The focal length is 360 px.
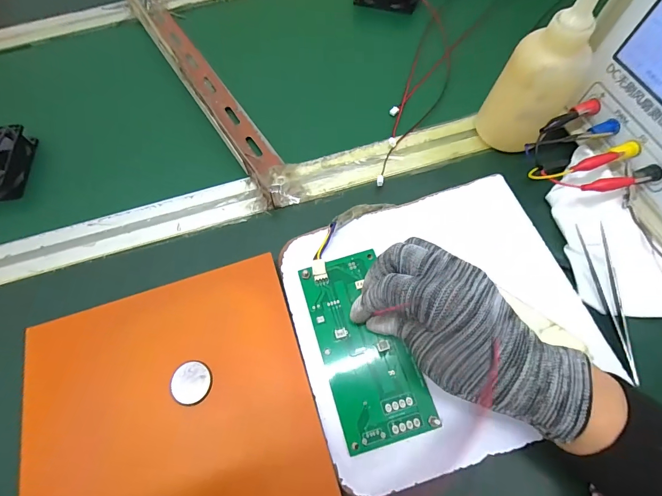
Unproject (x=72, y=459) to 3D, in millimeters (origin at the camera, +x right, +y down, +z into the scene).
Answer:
(-174, 142, 235)

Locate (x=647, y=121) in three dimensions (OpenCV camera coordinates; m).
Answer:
(0.243, -0.098, 0.284)

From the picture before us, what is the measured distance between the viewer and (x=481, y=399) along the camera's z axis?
21.3 cm

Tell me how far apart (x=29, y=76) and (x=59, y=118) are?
0.216 feet

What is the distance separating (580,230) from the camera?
1.004 feet

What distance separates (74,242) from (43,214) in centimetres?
24.1

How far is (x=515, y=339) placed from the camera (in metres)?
0.210

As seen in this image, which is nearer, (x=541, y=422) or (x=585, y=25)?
(x=541, y=422)

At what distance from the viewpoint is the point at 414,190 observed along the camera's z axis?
35.2 centimetres

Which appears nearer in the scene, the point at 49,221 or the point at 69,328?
the point at 69,328

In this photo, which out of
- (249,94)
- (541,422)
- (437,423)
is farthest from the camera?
(249,94)

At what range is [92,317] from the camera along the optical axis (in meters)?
0.263

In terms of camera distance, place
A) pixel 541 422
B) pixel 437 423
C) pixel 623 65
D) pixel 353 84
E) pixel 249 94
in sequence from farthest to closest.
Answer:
pixel 353 84
pixel 249 94
pixel 623 65
pixel 437 423
pixel 541 422

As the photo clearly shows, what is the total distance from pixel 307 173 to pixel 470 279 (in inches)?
7.63

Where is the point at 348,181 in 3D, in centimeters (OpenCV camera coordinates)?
(1.6, -6.6, 34.8)

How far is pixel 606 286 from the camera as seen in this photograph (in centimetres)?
28.9

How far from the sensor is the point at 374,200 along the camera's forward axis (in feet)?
1.134

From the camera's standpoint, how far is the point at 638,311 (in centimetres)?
28.2

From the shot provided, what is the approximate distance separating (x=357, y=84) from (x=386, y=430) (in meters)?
0.484

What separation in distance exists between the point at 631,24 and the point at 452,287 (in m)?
0.253

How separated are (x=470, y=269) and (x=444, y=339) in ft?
0.147

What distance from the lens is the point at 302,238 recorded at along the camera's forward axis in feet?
1.000

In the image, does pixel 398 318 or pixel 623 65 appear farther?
pixel 623 65
